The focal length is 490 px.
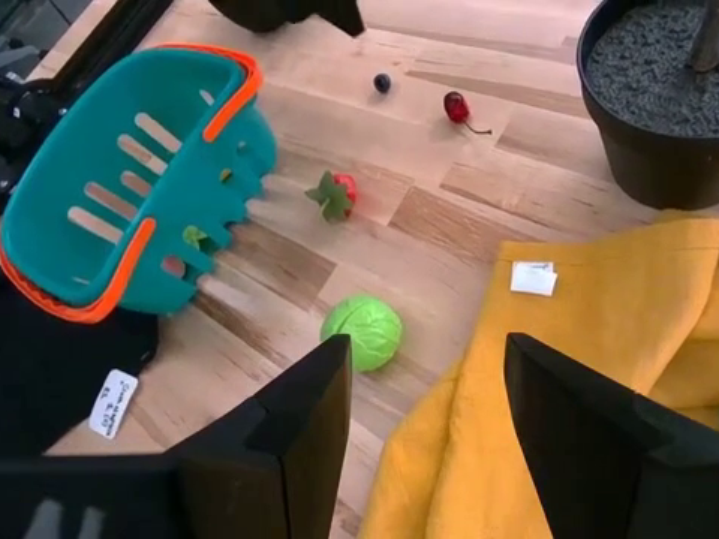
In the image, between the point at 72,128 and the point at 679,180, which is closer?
the point at 679,180

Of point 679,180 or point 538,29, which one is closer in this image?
point 679,180

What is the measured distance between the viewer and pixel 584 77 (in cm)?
24.6

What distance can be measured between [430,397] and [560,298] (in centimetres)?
9.8

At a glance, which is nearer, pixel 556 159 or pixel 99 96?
pixel 556 159

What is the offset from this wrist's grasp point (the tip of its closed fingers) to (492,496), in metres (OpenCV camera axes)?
(0.052, 0.100, 0.142)

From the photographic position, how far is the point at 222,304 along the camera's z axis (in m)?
0.407

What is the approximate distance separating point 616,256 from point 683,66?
104 millimetres

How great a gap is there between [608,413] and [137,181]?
0.493 m

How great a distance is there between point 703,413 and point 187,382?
13.64 inches

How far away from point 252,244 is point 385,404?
0.186m

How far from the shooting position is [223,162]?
0.382 m

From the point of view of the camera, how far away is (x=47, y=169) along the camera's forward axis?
42.5cm

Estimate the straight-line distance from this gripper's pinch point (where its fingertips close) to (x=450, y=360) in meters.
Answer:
0.211

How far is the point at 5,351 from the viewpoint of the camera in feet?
1.486

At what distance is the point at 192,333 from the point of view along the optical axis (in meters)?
0.408

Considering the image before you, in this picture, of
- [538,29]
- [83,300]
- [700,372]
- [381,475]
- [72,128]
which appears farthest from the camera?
[72,128]

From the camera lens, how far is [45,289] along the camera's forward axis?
363mm

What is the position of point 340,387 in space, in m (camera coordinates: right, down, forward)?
(-0.003, 0.022, 0.091)

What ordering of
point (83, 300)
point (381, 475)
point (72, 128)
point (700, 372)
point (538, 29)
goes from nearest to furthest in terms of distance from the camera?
1. point (700, 372)
2. point (381, 475)
3. point (83, 300)
4. point (538, 29)
5. point (72, 128)

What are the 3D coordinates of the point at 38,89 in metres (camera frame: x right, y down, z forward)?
(-0.396, -0.223, 0.621)

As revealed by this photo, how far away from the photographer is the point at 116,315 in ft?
1.412

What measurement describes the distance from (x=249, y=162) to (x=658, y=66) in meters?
0.301

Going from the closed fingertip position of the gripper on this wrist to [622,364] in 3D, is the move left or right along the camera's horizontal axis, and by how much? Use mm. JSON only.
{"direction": "right", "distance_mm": 120}

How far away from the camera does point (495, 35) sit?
1.351ft

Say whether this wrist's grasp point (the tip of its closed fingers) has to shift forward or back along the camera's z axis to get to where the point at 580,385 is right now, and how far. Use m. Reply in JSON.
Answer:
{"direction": "back", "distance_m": 0.032}

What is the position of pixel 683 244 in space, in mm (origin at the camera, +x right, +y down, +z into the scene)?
(169, -13, 242)
